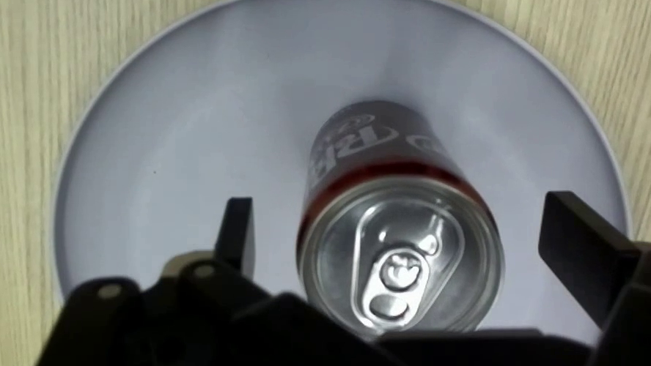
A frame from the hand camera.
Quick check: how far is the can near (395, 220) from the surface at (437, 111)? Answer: Best guess: 10.7 cm.
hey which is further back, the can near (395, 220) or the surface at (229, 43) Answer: The surface at (229, 43) is more distant.
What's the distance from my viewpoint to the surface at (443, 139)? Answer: Somewhere near 24.1 cm.
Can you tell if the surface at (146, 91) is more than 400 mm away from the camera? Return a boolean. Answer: False
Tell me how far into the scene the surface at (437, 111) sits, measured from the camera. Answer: About 23.7 cm from the camera.
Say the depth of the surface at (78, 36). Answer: It's 23.1 cm away.
